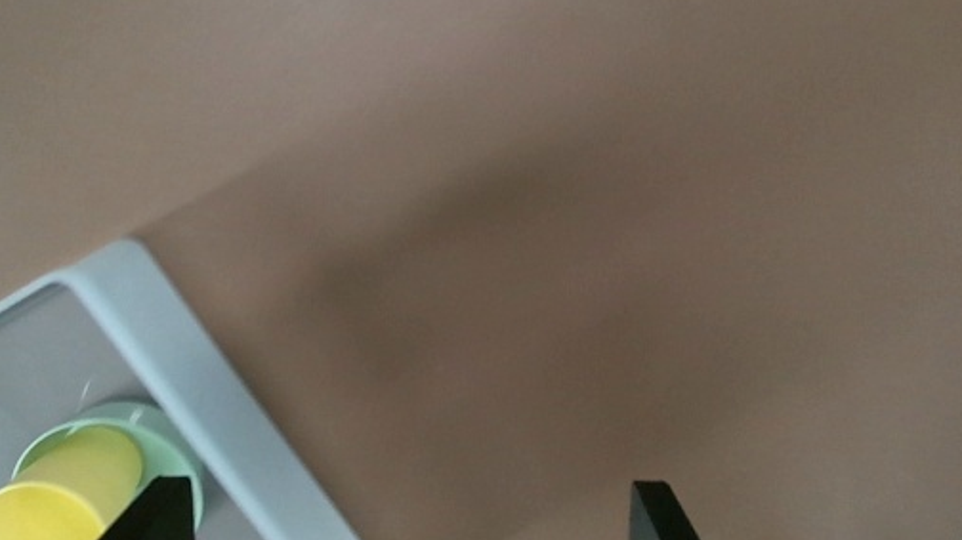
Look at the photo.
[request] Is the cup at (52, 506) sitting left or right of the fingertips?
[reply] Left
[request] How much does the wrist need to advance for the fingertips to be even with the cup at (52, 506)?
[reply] Roughly 8.9 inches
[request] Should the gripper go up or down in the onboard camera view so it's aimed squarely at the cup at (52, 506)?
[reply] Down
